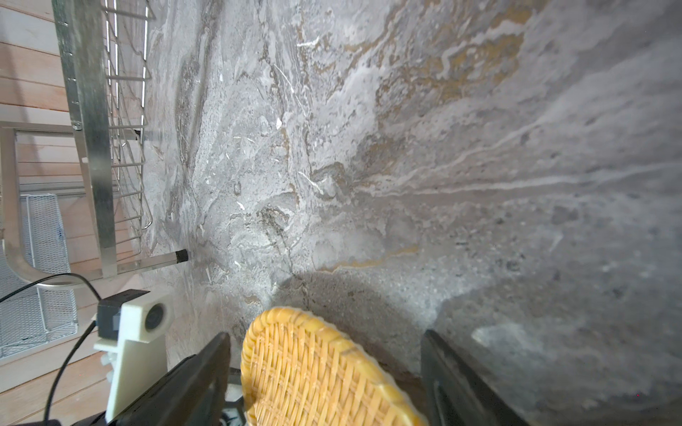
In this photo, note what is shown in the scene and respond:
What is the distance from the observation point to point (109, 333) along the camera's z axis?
189mm

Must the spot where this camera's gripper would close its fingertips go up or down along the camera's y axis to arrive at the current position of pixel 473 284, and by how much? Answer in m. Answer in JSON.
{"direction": "up", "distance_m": 0.025}

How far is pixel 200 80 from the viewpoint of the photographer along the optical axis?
22.2 centimetres

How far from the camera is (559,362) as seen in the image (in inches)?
2.84

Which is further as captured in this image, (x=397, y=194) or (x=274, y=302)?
(x=274, y=302)

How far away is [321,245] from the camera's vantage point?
13.9 cm

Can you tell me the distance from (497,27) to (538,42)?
1.2 centimetres

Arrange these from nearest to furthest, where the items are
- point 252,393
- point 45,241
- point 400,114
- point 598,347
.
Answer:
point 598,347
point 400,114
point 252,393
point 45,241

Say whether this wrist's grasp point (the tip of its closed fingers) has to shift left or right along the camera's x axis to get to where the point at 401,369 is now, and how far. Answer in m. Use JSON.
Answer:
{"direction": "right", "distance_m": 0.037}

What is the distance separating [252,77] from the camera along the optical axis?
164 mm

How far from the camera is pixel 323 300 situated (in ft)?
0.472

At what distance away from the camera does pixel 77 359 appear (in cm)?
59.7

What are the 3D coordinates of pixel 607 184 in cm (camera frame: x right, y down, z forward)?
(7.3, -0.6, 6.1)

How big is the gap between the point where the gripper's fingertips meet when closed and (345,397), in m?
0.040

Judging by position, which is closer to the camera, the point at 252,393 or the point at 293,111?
the point at 293,111

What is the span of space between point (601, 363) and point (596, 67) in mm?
74

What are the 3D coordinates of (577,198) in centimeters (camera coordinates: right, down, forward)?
(6.9, -0.2, 6.5)

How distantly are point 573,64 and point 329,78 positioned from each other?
88 millimetres

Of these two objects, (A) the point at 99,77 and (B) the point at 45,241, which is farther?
(B) the point at 45,241

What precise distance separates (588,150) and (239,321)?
25.8cm

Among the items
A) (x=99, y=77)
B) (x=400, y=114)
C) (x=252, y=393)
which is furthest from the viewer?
(x=252, y=393)

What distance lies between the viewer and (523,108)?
70 millimetres

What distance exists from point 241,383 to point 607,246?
223mm

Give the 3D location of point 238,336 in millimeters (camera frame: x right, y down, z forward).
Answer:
(-87, 120, 240)

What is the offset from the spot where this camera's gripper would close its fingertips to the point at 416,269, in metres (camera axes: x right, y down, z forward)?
(0.040, -0.026, 0.006)

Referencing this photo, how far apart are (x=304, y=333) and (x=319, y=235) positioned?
0.051 m

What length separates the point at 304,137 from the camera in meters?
0.137
